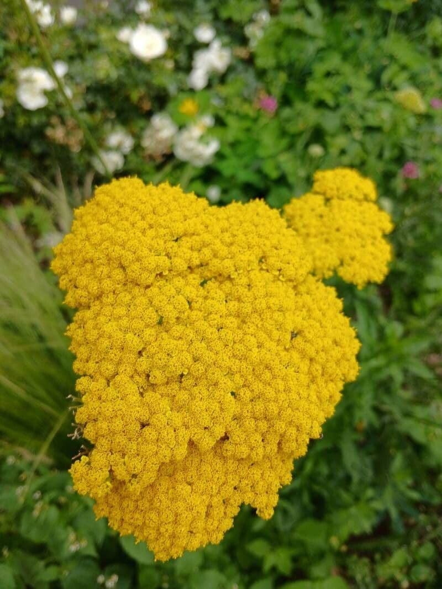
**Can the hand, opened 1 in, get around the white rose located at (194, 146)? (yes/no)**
no

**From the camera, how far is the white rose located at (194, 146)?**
28.0 in

